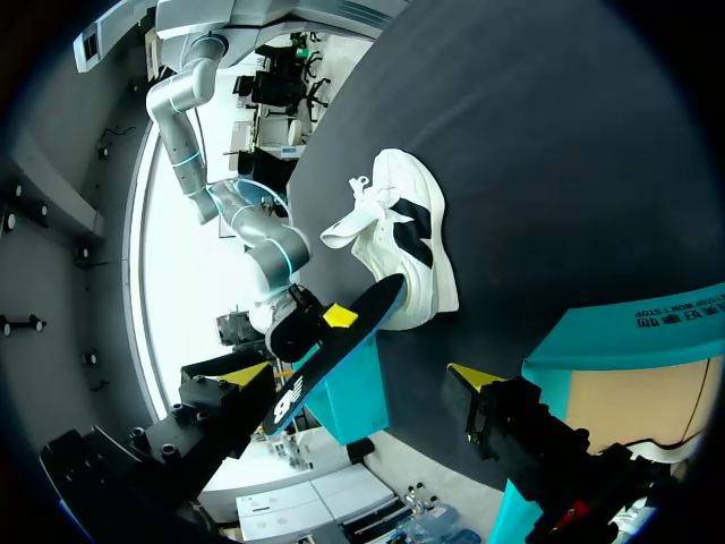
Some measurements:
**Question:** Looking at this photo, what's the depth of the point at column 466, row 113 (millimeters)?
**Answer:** ~257 mm

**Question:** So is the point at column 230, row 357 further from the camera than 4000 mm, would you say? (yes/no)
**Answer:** no

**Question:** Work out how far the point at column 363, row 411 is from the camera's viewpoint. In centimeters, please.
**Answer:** ~49.6 cm

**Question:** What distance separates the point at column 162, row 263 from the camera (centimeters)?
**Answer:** ~239.7 cm

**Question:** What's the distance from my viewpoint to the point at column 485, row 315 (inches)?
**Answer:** ~11.3 in

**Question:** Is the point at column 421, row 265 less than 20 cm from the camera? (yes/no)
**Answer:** no

